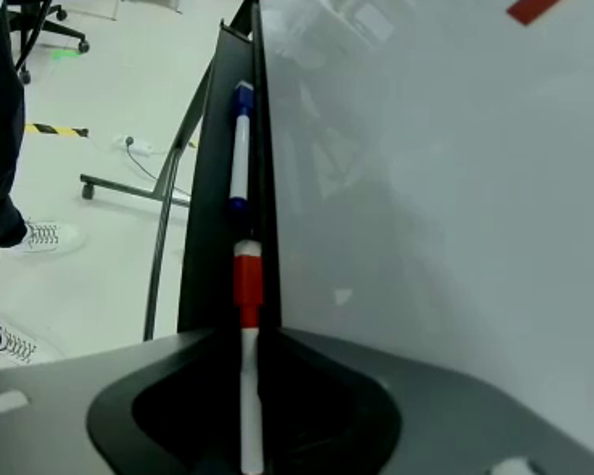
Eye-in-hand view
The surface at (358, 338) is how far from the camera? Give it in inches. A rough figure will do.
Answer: 3
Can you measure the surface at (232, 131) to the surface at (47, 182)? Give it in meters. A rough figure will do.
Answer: 1.04
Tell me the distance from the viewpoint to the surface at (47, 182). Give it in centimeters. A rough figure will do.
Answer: 63
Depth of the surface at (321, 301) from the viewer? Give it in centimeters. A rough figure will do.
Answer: 10
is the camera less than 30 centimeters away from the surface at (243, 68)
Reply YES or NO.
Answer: YES.
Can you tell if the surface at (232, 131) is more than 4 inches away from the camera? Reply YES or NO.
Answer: YES.
